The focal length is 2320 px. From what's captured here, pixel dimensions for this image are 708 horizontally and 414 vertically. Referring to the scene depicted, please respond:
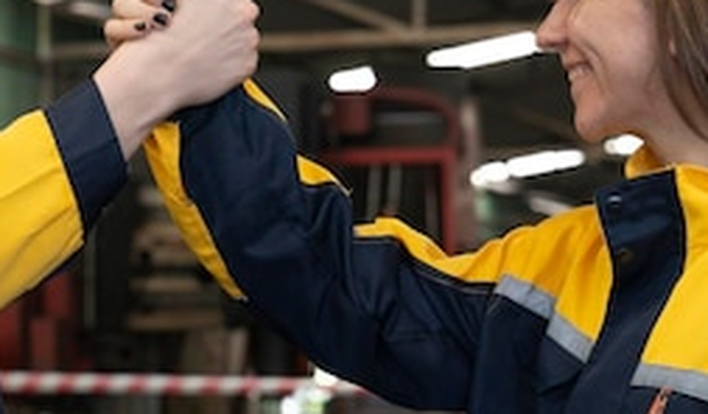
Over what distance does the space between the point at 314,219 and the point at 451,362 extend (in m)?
0.24

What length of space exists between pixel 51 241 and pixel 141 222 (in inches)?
371

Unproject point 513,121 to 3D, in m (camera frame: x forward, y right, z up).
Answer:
(31.16, 2.12, 1.14)

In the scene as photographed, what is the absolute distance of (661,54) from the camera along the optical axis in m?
2.64

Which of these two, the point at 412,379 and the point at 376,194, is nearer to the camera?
the point at 412,379

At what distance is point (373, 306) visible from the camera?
2851mm

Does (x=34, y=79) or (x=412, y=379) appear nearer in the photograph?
(x=412, y=379)

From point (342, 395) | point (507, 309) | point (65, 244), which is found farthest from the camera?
point (342, 395)

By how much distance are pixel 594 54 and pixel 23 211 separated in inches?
29.6

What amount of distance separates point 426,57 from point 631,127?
66.9ft

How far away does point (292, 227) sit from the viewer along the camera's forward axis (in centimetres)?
280

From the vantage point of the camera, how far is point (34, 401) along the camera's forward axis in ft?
38.3

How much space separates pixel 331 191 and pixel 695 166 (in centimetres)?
49

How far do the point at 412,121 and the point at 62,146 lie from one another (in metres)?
9.44

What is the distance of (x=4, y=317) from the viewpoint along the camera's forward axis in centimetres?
1186

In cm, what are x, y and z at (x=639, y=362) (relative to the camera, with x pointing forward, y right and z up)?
(253, 30, -17)

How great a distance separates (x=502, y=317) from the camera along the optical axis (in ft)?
9.04

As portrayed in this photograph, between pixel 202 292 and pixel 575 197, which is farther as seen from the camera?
pixel 575 197

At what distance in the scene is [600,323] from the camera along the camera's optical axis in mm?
2639

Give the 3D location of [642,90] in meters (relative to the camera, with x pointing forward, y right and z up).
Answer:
(2.66, 0.33, 0.13)

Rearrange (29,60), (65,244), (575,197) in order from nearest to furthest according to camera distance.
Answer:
(65,244) → (29,60) → (575,197)

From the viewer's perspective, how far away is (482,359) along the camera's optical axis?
2.74m

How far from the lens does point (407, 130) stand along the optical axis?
38.3ft
